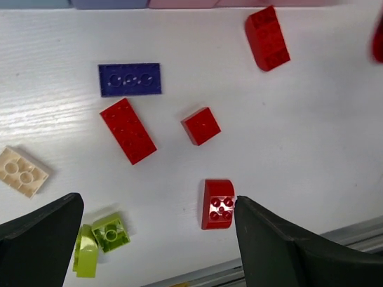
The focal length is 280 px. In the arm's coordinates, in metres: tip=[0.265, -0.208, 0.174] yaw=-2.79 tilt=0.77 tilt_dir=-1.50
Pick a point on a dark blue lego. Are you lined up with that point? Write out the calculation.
Dark blue lego: pixel (130, 79)
Spot straight below the gripper: (123, 163)
Gap right in the picture ~ 0.007 m
Gap up in the picture ~ 0.089 m
Picture right, in the arm's axes = (cos(yaw), sin(yaw)) = (cos(-2.79), sin(-2.79)) = (-0.939, -0.344)
Picture up, in the arm's axes = (-sin(yaw), cos(yaw)) = (0.344, -0.939)
Move = gap right * picture right + gap up * picture up = 0.007 * (-0.939, -0.344) + 0.089 * (0.344, -0.939) = (0.024, -0.086) m
Target = tip + move = (0.265, -0.208) + (0.024, -0.086) = (0.289, -0.294) m
Distance to move = sqrt(0.024**2 + (-0.086)**2) = 0.089 m
Lined up (within 0.02 m)? 0.089 >= 0.02, so no
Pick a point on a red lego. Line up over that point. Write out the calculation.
Red lego: pixel (219, 204)
Spot straight below the gripper: (123, 163)
Gap right in the picture ~ 0.109 m
Gap up in the picture ~ -0.048 m
Picture right, in the arm's axes = (cos(yaw), sin(yaw)) = (cos(-2.79), sin(-2.79)) = (-0.939, -0.344)
Picture up, in the arm's axes = (-sin(yaw), cos(yaw)) = (0.344, -0.939)
Move = gap right * picture right + gap up * picture up = 0.109 * (-0.939, -0.344) + (-0.048) * (0.344, -0.939) = (-0.119, 0.008) m
Target = tip + move = (0.265, -0.208) + (-0.119, 0.008) = (0.146, -0.200) m
Distance to move = sqrt((-0.119)**2 + 0.008**2) = 0.119 m
Lined up to begin with (within 0.02 m)? 0.119 >= 0.02, so no
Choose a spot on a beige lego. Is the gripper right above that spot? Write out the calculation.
Beige lego: pixel (19, 171)
Spot straight below the gripper: (123, 163)
Gap right in the picture ~ -0.101 m
Gap up in the picture ~ -0.003 m
Picture right, in the arm's axes = (cos(yaw), sin(yaw)) = (cos(-2.79), sin(-2.79)) = (-0.939, -0.344)
Picture up, in the arm's axes = (-sin(yaw), cos(yaw)) = (0.344, -0.939)
Move = gap right * picture right + gap up * picture up = -0.101 * (-0.939, -0.344) + (-0.003) * (0.344, -0.939) = (0.094, 0.038) m
Target = tip + move = (0.265, -0.208) + (0.094, 0.038) = (0.359, -0.170) m
Distance to move = sqrt(0.094**2 + 0.038**2) = 0.101 m
Lined up (within 0.02 m)? 0.101 >= 0.02, so no
